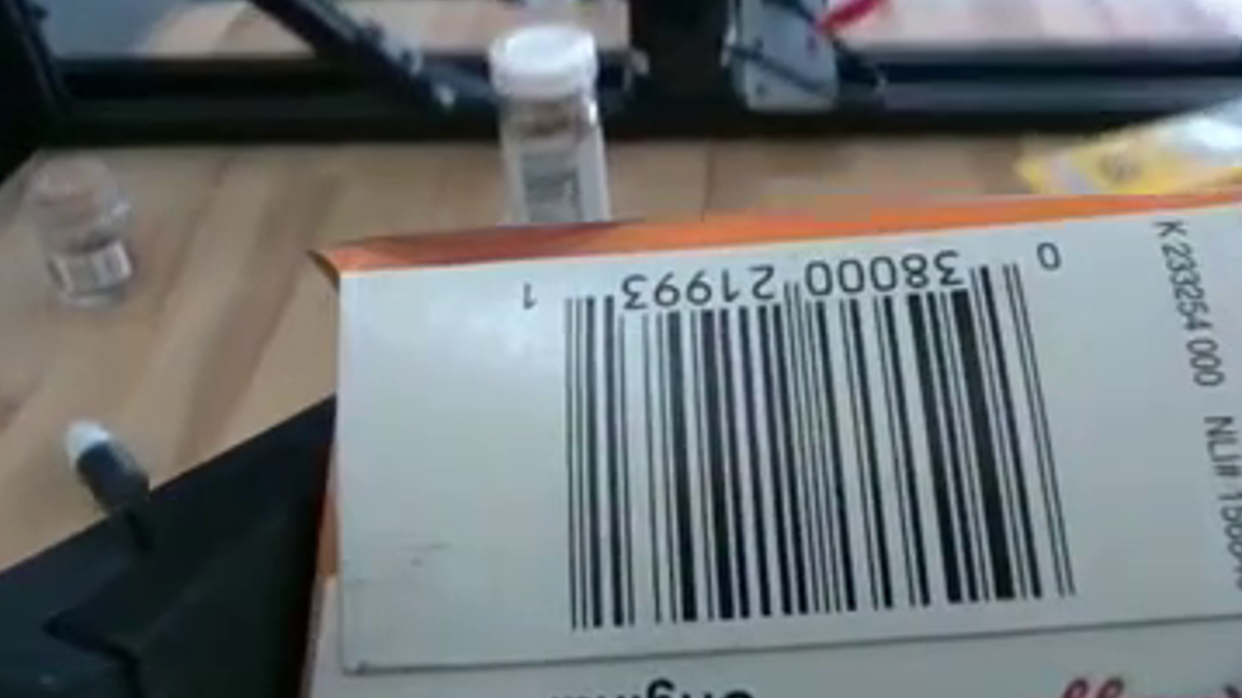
The span of the barcode panel along its longest direction is 0.03 m.
From the image, the width of the barcode panel is estimated at 0.02 m.
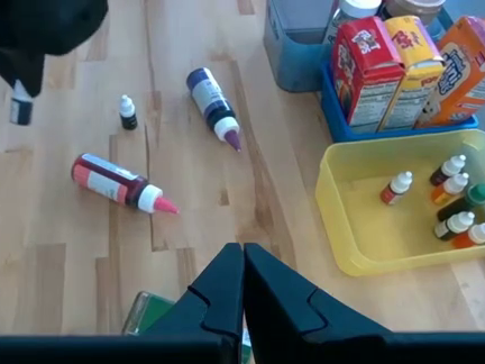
From the image, the width of the purple-tipped bottle at pixel 213,106 is estimated at 0.04 m.
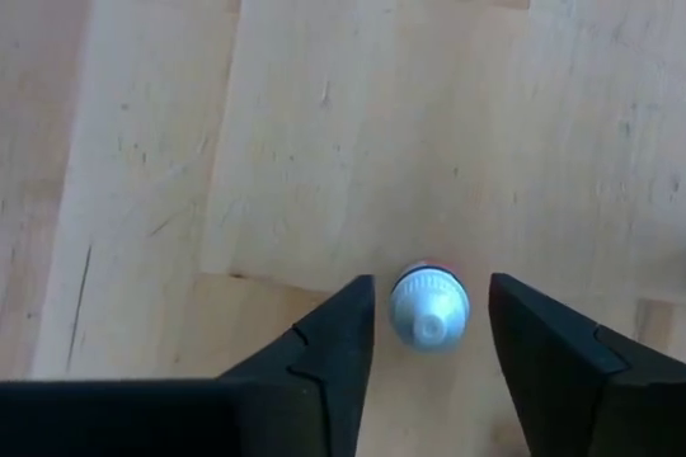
From the image, the width of the small dropper bottle is estimated at 0.02 m.
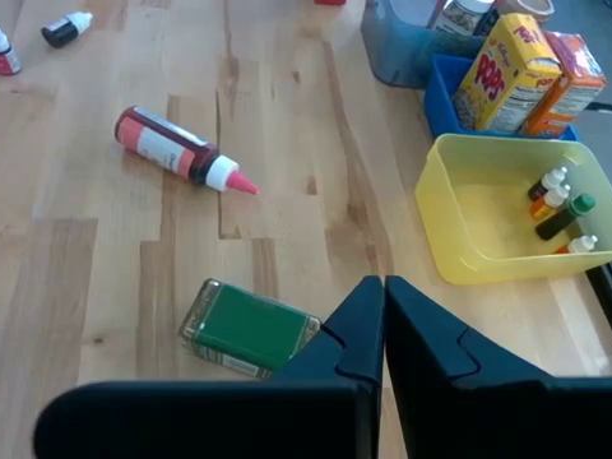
From the image, the width of the red bottle at pixel 182,147 is estimated at 0.03 m.
